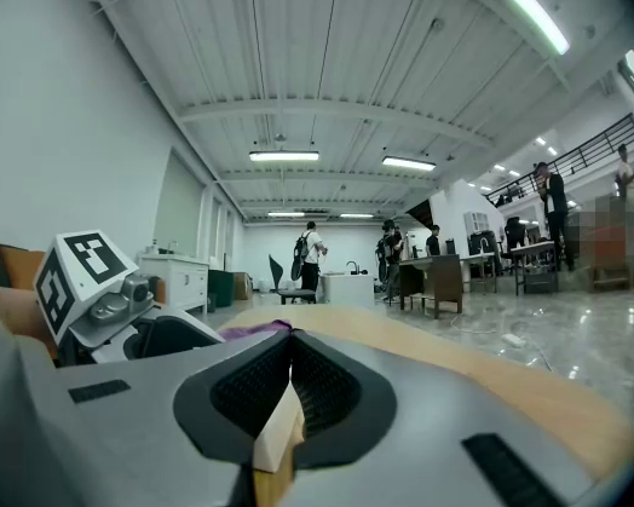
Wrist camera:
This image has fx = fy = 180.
depth order the point at (238,289) vs the point at (402,274) - farther - the point at (238,289)
depth excess of the point at (397,268) over the point at (148,276) - 2.11 meters
larger camera distance the point at (380,189) or the point at (183,111) - the point at (380,189)
estimated 3D distance, the point at (380,189) to the point at (183,111) - 4.62 meters
the point at (130,294) camera depth - 0.12 meters
straight-line distance the point at (397,268) to the point at (402,274) - 0.56 meters
